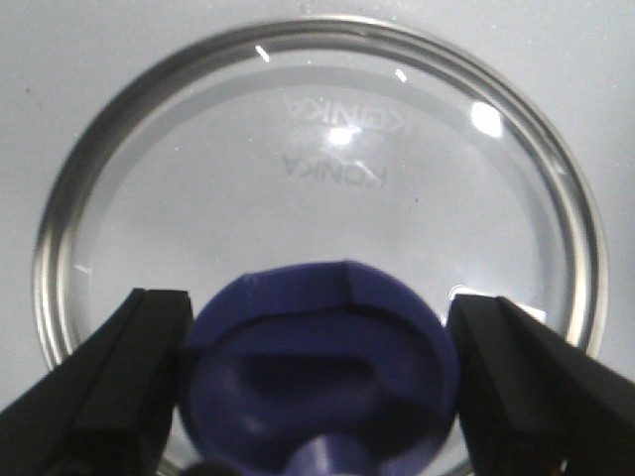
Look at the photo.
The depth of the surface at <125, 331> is 9.0 cm.
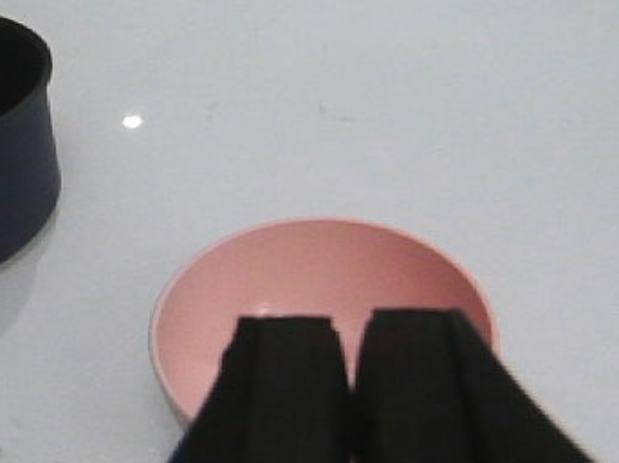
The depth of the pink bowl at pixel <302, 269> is 40.6 cm.
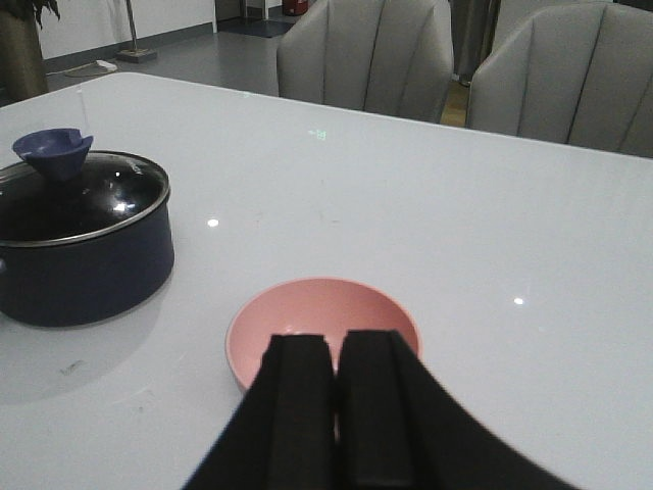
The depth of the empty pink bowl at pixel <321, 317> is 40.6 cm.
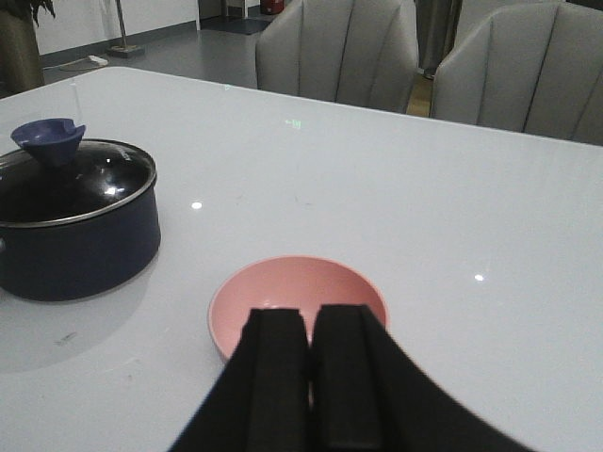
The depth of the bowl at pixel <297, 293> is 40.8 cm.
